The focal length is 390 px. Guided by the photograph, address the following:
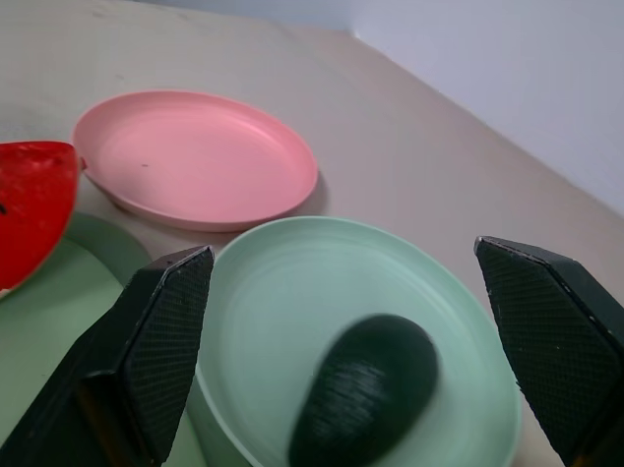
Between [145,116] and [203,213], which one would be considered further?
[145,116]

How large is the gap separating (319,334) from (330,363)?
0.035 meters

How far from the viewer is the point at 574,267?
7.4 centimetres

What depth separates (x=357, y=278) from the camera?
10.82 inches

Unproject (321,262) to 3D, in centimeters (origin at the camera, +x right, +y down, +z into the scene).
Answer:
(0.7, 2.1, 27.6)

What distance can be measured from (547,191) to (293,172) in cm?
37.8

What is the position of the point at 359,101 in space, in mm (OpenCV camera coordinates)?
(69, -191, 564)

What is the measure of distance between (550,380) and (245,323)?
172mm

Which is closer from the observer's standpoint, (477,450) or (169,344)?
(169,344)

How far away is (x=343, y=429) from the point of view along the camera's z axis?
0.554 feet

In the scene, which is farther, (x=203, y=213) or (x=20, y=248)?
(x=203, y=213)

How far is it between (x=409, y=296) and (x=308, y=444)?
13.7 centimetres

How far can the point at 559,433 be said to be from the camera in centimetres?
7.1

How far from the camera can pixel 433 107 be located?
648mm

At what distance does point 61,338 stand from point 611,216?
0.631 metres

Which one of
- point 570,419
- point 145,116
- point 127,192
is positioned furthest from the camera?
point 145,116

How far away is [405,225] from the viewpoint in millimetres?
350

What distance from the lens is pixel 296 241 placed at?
282mm

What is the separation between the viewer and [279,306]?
239 millimetres

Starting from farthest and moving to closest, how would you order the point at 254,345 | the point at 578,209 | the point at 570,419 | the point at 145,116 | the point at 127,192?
1. the point at 578,209
2. the point at 145,116
3. the point at 127,192
4. the point at 254,345
5. the point at 570,419

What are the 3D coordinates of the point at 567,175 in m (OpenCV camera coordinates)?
(0.389, -0.089, 0.591)

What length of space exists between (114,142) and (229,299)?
0.607ft

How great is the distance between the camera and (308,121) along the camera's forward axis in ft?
1.503
